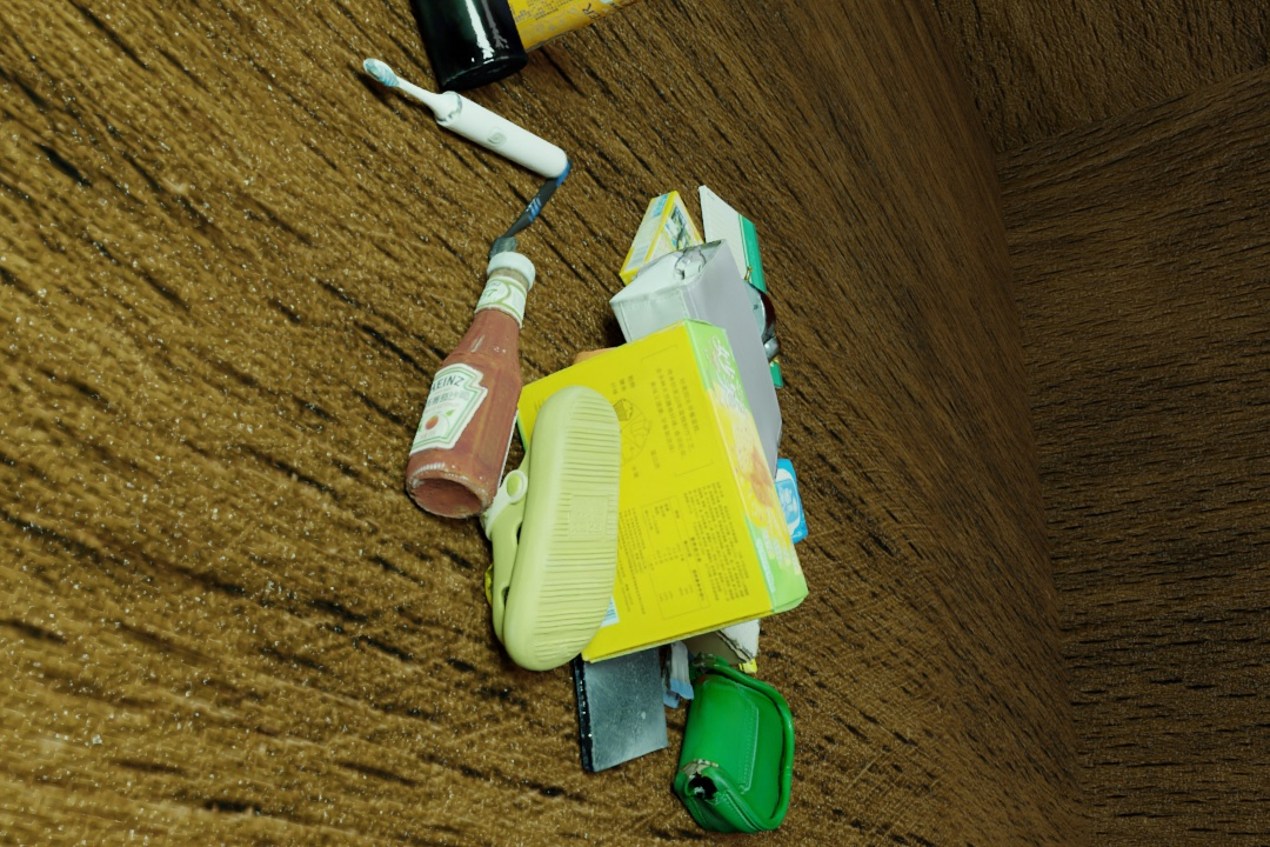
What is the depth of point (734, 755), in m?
0.878
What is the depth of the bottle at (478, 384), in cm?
72.9
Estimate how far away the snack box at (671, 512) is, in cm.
77.6
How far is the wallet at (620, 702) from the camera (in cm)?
82.8
